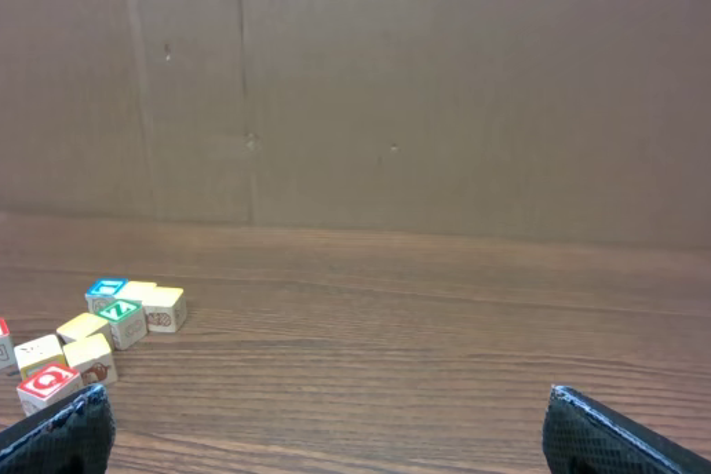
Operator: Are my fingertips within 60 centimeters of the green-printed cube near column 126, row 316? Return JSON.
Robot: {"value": true}
